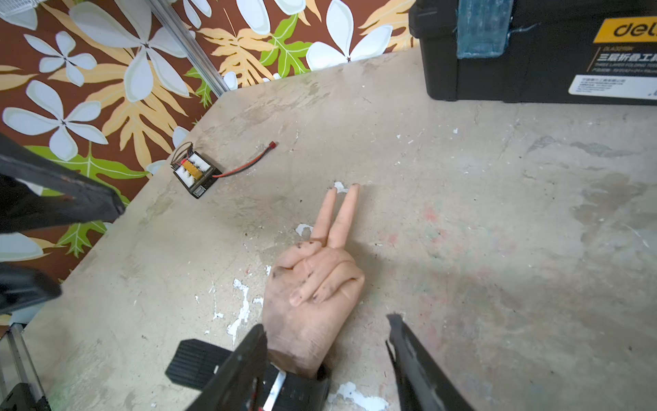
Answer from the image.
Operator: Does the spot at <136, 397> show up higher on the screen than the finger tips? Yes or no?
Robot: no
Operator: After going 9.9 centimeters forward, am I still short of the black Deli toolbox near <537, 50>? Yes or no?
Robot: yes
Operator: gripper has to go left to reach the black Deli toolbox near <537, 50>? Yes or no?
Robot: no
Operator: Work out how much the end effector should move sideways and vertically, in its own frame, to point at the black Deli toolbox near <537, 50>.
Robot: right 20.8 centimeters, up 11.4 centimeters
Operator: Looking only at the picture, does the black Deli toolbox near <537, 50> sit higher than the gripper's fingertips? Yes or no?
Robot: yes
